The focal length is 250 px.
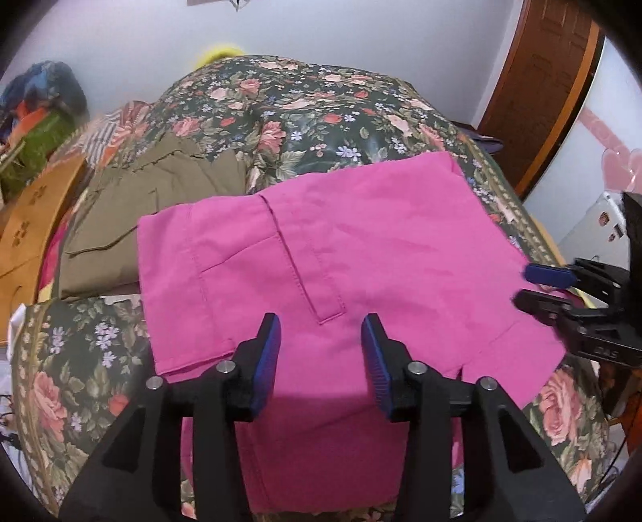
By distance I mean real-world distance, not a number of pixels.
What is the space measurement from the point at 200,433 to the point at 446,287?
0.143 meters

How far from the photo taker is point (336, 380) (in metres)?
0.098

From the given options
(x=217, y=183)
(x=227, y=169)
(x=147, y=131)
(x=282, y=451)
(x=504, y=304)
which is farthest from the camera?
(x=147, y=131)

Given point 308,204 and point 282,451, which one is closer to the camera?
point 282,451

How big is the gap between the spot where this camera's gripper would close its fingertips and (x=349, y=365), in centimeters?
3.2

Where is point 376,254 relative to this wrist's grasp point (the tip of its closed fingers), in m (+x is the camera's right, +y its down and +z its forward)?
(0.033, -0.038, 0.019)

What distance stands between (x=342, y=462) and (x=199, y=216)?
0.161 metres

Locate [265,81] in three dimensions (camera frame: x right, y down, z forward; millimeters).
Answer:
(-120, -373, 411)

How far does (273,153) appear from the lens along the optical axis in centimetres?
26.0

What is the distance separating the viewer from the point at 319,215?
0.159m

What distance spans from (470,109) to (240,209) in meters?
2.485

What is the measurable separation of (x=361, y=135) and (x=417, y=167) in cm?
8.7

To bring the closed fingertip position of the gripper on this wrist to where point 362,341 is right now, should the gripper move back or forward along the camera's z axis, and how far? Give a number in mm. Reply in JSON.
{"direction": "back", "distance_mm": 22}

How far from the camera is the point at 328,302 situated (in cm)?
12.1

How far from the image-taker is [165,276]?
12.6cm

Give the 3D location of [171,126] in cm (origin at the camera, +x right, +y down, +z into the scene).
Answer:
(-28.2, -24.8, 34.7)

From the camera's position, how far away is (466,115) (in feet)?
5.646

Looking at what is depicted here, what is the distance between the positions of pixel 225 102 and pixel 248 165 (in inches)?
10.67

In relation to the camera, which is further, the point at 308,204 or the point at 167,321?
the point at 308,204

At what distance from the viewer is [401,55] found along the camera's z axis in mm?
1168

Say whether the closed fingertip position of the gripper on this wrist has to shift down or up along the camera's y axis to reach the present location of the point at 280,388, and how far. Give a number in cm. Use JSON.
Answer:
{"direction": "down", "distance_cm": 2.1}

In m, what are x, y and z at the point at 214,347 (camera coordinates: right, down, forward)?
(-0.054, 0.044, 0.110)

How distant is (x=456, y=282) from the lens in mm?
141

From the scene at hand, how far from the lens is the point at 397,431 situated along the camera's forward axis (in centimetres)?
8.3

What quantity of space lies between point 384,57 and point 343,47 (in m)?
0.308

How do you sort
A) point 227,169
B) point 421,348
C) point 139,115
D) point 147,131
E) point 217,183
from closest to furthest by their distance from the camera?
1. point 421,348
2. point 217,183
3. point 227,169
4. point 147,131
5. point 139,115

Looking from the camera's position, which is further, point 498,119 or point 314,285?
point 498,119
